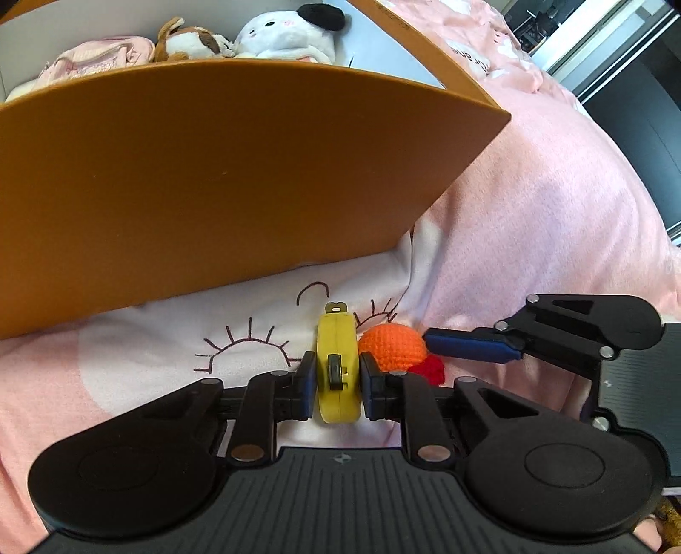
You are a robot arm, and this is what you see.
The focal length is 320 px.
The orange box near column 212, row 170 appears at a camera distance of 8.2 centimeters.
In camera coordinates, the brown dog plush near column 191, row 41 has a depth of 14.3 centimeters.
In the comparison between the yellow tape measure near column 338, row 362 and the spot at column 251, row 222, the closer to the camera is the spot at column 251, row 222.
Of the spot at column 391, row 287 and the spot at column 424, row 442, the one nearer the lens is the spot at column 424, row 442.
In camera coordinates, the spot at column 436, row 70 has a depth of 13.7 centimeters.
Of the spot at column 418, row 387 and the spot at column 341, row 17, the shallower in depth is the spot at column 418, row 387.
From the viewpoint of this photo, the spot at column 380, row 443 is 17.2 centimeters away.
